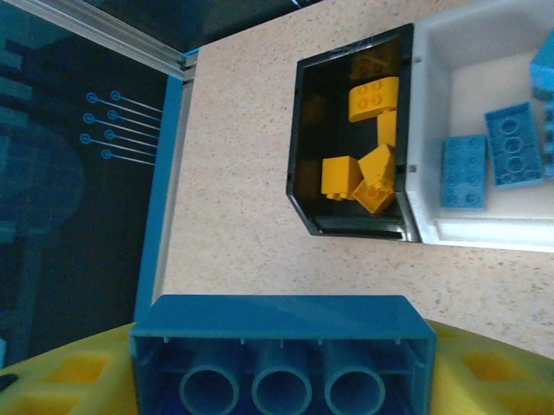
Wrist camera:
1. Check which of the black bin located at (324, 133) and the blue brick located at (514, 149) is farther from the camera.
black bin
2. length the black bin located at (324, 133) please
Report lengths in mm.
180
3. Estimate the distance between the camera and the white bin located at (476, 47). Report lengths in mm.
284
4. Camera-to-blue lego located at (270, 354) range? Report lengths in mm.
73
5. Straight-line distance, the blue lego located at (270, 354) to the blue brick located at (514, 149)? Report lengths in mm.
287
